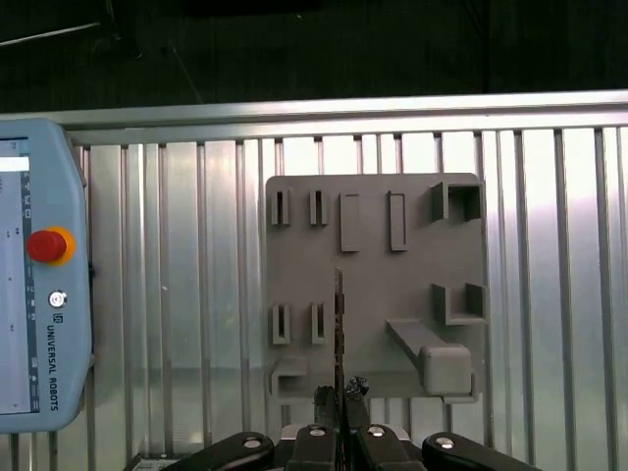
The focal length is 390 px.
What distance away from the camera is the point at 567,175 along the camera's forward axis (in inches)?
14.93

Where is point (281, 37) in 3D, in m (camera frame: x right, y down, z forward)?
(-0.096, -0.620, 1.181)

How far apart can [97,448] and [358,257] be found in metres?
0.326

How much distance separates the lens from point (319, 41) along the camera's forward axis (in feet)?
3.862

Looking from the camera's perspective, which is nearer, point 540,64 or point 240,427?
point 240,427

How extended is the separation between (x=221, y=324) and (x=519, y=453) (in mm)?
319

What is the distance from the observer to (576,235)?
37.8cm

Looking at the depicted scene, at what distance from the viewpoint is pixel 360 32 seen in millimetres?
1176

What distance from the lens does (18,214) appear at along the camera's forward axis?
36.3 centimetres

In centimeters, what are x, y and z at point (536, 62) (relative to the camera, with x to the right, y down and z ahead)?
(67.4, -53.8, 116.0)

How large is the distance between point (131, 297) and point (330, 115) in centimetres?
27.0

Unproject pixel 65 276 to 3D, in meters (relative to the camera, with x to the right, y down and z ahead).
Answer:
(-0.230, 0.033, 0.358)

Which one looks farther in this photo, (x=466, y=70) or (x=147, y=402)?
(x=466, y=70)

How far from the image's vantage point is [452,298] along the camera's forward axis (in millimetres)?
372

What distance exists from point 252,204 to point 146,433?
253mm

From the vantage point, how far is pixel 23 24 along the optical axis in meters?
1.199

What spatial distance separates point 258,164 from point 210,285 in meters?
0.129

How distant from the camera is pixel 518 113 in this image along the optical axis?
38.3 centimetres

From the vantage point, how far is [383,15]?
1177mm

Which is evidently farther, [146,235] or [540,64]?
[540,64]

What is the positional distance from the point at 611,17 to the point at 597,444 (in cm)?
133.3
